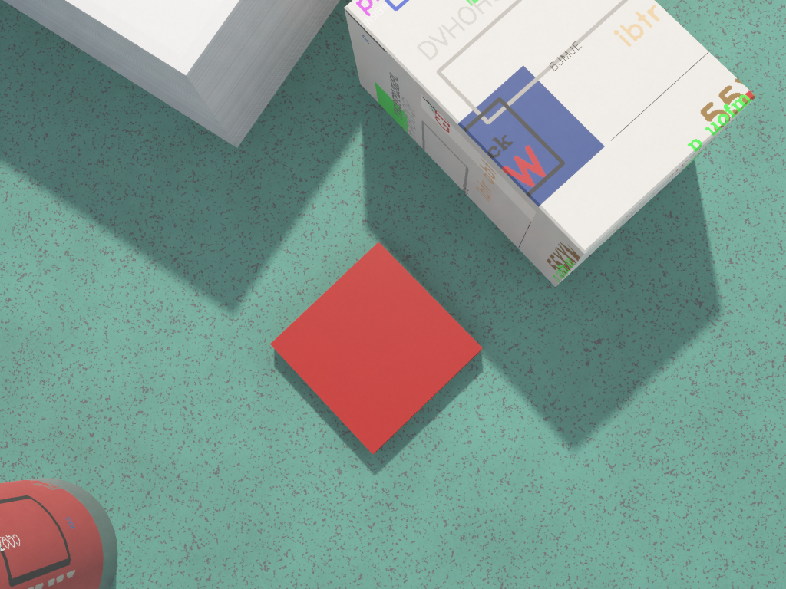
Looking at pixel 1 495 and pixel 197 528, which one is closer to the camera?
pixel 1 495

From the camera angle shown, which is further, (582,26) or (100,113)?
(100,113)

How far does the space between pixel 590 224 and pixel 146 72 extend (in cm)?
17.5

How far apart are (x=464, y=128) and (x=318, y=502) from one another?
0.508ft

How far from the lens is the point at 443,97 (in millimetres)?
285

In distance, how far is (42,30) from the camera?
1.211ft

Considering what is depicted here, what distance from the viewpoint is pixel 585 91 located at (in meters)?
0.283

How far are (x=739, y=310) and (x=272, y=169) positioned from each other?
0.647 feet

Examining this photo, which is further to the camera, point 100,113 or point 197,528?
point 100,113

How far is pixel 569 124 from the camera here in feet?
0.924

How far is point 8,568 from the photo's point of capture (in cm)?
25.1

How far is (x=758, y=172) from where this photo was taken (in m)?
0.345

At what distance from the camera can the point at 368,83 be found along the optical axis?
34.5 centimetres

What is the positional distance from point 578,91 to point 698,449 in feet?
0.482

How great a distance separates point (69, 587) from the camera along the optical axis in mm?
289

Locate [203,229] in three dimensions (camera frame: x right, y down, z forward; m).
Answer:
(-0.078, -0.027, 0.352)

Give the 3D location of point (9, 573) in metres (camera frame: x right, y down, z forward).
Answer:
(-0.113, 0.082, 0.251)

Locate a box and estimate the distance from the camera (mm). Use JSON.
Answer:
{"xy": [547, 107], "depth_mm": 283}
